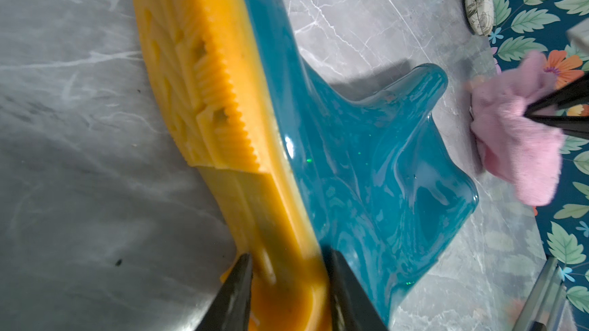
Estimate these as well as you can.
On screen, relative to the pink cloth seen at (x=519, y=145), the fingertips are lower.
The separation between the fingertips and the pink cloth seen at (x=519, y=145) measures 0.328 metres.
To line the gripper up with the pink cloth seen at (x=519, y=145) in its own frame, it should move 0.273 metres to the right and 0.047 metres down.
